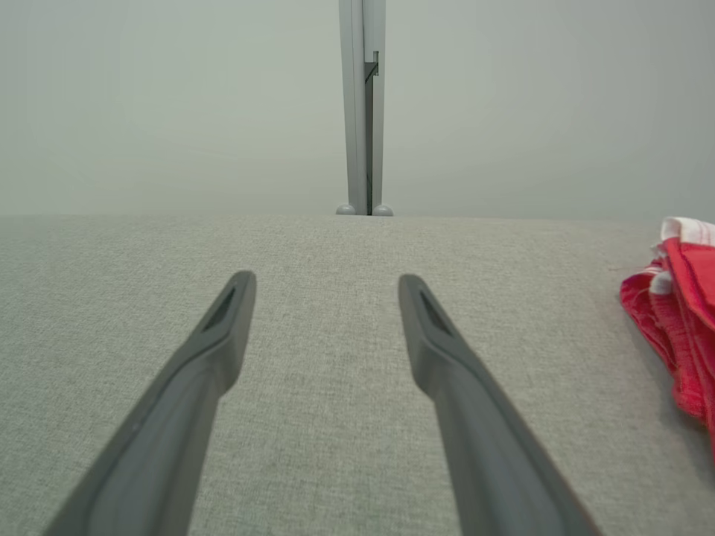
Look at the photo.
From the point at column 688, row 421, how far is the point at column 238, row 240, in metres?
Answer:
0.346 metres
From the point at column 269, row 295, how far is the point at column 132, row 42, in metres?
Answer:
0.607 metres
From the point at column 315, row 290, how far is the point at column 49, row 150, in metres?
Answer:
0.826 metres
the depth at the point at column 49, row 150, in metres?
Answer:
0.724 metres
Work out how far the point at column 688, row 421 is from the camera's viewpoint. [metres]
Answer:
0.185 metres
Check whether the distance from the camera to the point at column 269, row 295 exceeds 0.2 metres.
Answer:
yes
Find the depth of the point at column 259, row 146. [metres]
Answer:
0.660 metres
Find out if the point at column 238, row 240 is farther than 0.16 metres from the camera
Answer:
yes
